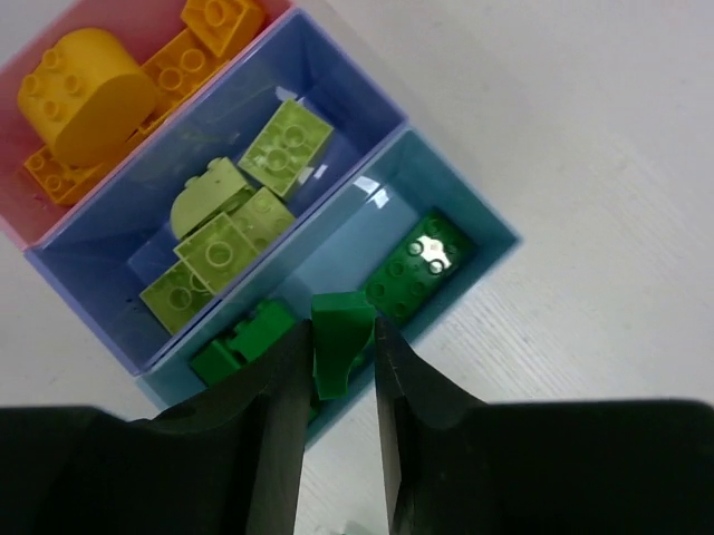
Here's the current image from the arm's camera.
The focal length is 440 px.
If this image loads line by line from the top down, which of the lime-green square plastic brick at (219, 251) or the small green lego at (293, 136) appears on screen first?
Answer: The small green lego
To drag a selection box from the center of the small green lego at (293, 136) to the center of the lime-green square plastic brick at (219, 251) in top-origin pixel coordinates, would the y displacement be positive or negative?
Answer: Positive
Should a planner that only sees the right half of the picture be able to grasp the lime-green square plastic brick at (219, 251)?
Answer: No
